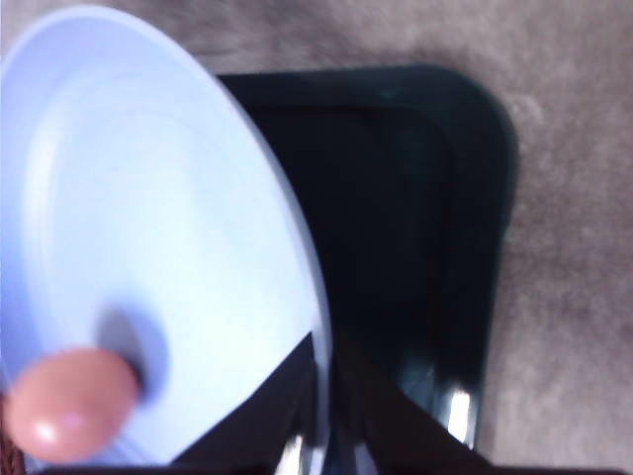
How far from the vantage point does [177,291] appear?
16.8 centimetres

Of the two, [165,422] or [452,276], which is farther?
[165,422]

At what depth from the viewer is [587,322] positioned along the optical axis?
0.337 ft

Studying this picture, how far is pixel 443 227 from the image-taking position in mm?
112

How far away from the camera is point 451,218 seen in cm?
10.9

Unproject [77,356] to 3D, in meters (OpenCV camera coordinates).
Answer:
(-0.102, 0.049, 0.185)

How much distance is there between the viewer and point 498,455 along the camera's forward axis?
0.118 m

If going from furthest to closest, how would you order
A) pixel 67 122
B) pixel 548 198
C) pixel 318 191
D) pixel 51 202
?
pixel 51 202
pixel 67 122
pixel 318 191
pixel 548 198

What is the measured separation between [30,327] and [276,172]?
0.179 meters

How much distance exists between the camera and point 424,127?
0.110 metres

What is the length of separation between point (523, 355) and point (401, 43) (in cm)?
8.4

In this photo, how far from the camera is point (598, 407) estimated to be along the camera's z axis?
104 millimetres

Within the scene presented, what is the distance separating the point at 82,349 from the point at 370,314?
13.3cm

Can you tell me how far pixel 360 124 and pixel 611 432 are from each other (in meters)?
0.096

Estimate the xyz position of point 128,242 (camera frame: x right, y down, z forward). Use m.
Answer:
(-0.079, 0.003, 0.179)

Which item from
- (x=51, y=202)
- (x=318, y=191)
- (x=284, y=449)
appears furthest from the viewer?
(x=51, y=202)

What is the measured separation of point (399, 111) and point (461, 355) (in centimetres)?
6.4

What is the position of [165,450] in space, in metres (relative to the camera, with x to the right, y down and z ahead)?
(-0.066, 0.088, 0.186)

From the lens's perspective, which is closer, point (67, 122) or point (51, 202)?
point (67, 122)

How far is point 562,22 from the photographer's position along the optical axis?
97mm

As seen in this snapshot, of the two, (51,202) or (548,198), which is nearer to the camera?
(548,198)

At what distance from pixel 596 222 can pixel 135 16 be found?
0.544ft

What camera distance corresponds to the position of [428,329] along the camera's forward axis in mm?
119
